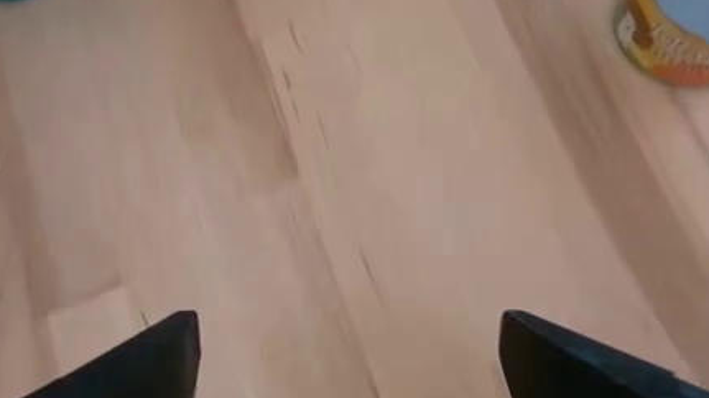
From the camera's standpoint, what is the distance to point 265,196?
24.2cm

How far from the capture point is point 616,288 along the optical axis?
22.4 centimetres

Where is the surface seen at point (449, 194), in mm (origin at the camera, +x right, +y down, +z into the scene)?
(41, -1, 237)

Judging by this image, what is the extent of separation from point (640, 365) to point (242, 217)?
0.184 m

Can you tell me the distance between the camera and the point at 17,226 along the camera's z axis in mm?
244

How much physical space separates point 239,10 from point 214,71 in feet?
0.111

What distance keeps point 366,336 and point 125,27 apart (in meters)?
0.195

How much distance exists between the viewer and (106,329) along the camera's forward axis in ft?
0.752

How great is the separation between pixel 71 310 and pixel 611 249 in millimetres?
237

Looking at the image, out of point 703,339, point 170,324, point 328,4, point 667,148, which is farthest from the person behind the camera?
point 328,4

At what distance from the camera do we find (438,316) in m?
0.224

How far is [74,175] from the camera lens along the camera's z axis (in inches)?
9.82

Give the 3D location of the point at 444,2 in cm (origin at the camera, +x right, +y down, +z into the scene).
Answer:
(4.1, -9.1, 26.2)

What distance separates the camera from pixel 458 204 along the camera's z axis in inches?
9.30

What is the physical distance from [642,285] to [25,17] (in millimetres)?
322

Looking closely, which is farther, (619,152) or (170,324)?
(619,152)

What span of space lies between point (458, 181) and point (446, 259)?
0.034 metres

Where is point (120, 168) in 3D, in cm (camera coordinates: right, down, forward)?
(-11.2, -1.5, 24.9)

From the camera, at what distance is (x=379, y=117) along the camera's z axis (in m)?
0.249

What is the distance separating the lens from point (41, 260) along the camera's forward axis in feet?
0.784

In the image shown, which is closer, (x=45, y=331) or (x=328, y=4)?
(x=45, y=331)

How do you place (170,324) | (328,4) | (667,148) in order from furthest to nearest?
1. (328,4)
2. (667,148)
3. (170,324)

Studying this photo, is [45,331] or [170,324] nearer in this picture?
[170,324]
